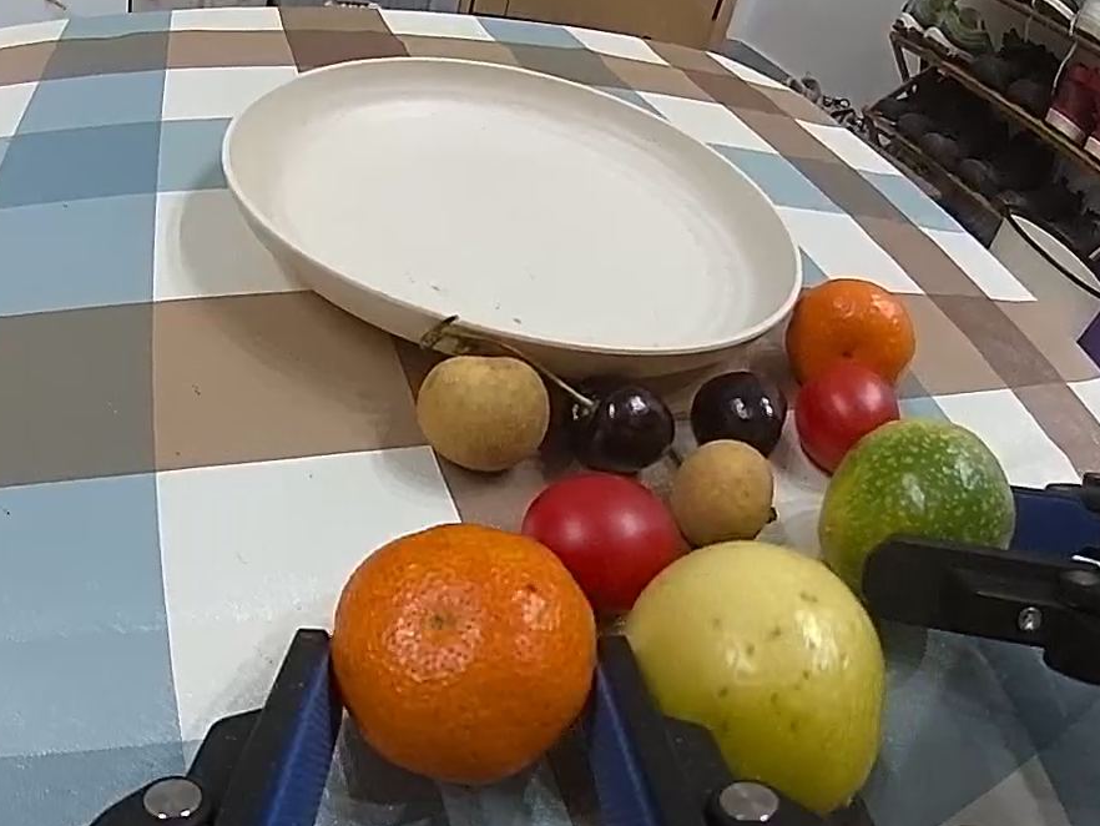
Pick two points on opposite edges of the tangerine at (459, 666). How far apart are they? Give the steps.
Physical size ≈ 4.2 cm
Edge pixels: (436, 782), (487, 527)
Size in the image = √((487 − 436)² + (782 − 527)²) = 260 px
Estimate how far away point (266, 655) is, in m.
0.17
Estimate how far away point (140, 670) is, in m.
0.16
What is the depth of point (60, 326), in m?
0.23
